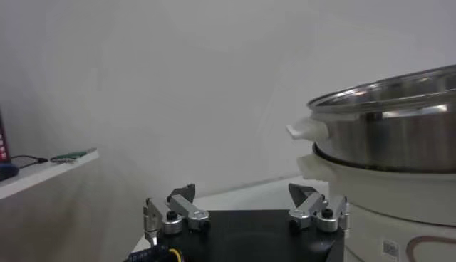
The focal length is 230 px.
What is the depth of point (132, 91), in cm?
64.9
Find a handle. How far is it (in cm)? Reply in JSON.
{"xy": [309, 129], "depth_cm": 30.7}
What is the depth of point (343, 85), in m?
0.612
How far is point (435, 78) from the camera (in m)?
0.400
